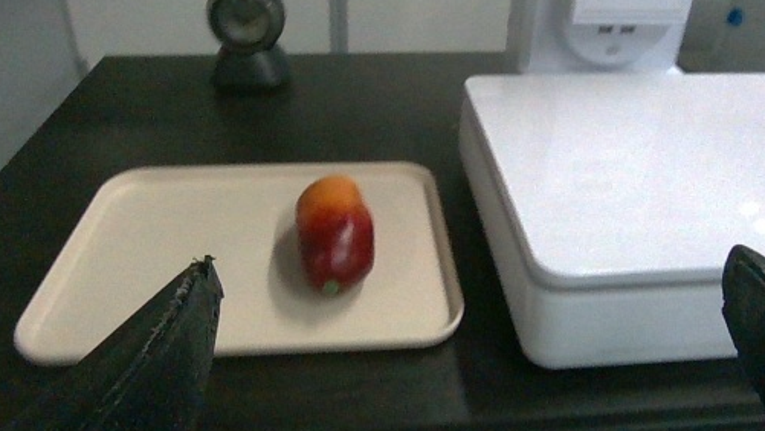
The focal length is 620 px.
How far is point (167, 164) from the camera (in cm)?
61.4
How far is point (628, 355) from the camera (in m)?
0.387
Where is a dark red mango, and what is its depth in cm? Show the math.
Position in the image: (336, 231)
Opposite edges: (298, 234), (373, 231)
Size in the image = √((373 − 298)² + (234 − 231)²) = 75 px
Real size ≈ 5.4 cm
Depth = focal length × real size / size in the image = 620 × 5.4 / 75 = 44.6 cm
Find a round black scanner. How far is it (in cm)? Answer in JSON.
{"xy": [248, 31], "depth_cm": 73.5}
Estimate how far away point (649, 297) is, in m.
0.370
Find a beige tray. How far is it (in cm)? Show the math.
Position in the image: (170, 257)
Opposite edges: (50, 268), (451, 250)
Size in the image = √((451 − 50)² + (268 − 250)²) = 401 px
Real size ≈ 30.8 cm
Depth = focal length × real size / size in the image = 620 × 30.8 / 401 = 47.6 cm
